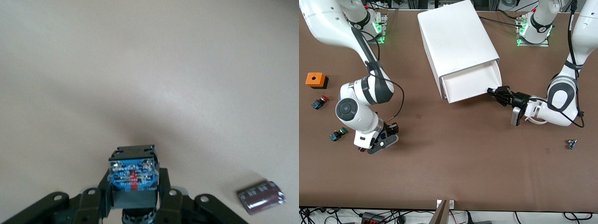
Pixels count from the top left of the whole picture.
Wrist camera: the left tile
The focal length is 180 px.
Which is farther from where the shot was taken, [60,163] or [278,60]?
[60,163]

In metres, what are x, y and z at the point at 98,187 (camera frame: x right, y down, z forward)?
(-0.036, 0.052, 0.126)

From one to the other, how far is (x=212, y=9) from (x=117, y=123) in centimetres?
21.7

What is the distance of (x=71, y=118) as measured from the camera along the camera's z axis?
0.28 m

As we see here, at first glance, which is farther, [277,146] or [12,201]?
[12,201]

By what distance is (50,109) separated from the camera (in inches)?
11.07

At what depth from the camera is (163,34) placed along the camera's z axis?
0.27 metres

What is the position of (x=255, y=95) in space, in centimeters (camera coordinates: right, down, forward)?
(15.3, -2.5, 26.1)

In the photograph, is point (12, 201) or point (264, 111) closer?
point (264, 111)

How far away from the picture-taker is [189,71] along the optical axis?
0.872 feet

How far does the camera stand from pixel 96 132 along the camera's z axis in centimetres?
27.8

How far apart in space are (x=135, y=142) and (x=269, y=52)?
23.5 centimetres

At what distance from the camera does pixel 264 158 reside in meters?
0.26

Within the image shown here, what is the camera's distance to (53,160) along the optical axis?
0.28m

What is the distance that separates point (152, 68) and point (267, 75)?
0.546 ft

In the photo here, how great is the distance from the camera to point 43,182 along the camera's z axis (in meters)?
0.29

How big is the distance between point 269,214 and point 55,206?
0.985ft
